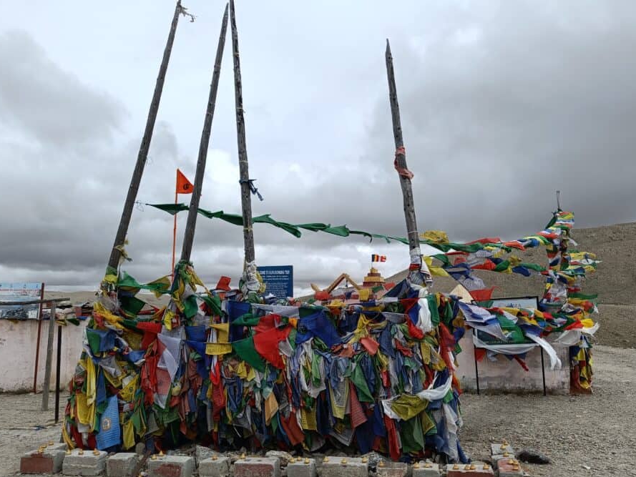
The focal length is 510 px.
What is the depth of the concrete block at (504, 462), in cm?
583.2
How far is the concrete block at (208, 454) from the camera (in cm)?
646.1
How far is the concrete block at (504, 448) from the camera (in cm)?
629.5
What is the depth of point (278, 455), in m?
6.254
